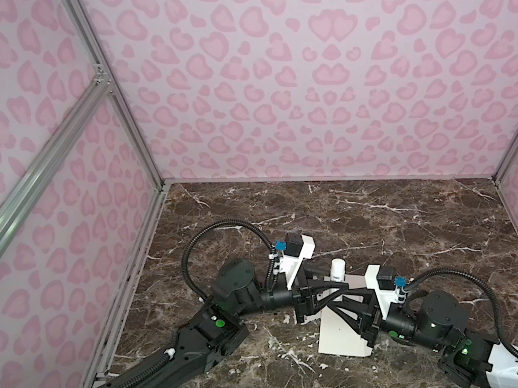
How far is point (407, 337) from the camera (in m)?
0.608
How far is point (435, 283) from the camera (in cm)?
97.7
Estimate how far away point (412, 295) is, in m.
0.623
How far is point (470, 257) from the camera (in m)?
1.031
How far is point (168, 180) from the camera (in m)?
1.270
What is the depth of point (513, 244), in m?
1.059
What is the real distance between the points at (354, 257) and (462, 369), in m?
0.494
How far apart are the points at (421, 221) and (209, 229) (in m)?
0.765
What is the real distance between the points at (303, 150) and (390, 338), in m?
0.635
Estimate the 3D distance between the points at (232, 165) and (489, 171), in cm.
89.6
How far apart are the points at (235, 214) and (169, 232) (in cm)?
20.6
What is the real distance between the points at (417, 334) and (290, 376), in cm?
36.4
